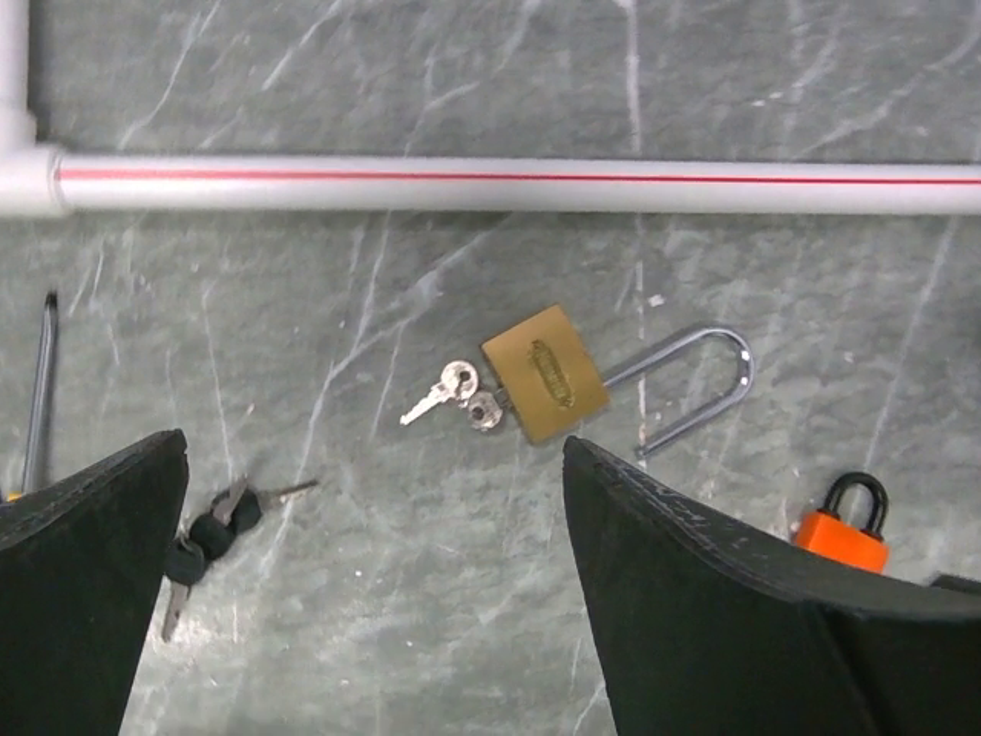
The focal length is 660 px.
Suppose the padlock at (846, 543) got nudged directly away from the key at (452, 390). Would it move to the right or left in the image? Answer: right
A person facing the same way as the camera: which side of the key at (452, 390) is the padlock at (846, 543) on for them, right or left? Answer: right
